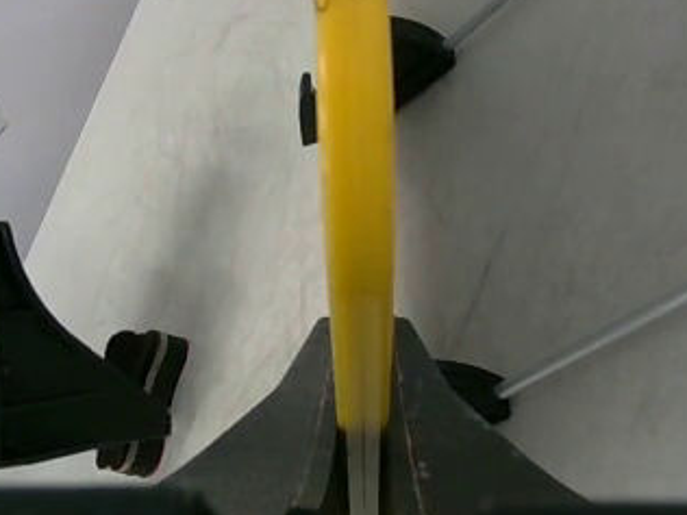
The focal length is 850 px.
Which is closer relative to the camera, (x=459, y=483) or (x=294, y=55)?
(x=459, y=483)

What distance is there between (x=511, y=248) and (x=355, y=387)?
7.50 inches

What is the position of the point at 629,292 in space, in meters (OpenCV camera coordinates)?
(0.078, 0.009, 0.229)

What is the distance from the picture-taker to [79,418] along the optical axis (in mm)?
364

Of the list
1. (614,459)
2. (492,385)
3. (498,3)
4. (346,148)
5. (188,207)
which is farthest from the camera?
(188,207)

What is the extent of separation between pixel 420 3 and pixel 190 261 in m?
0.200

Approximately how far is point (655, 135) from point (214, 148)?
0.319 m

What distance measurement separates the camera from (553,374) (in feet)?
0.792

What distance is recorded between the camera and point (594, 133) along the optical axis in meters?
0.260

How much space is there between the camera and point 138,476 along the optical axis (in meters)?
0.438

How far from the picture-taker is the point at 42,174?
32.29 inches

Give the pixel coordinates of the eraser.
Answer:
(144, 370)

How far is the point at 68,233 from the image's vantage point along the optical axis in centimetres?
70.8

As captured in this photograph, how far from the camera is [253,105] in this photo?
486mm

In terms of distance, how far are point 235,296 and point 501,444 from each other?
13.28 inches

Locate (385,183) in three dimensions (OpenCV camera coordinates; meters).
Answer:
(0.004, -0.006, 0.073)

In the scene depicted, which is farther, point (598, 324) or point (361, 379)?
point (598, 324)

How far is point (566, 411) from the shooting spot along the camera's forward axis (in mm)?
233
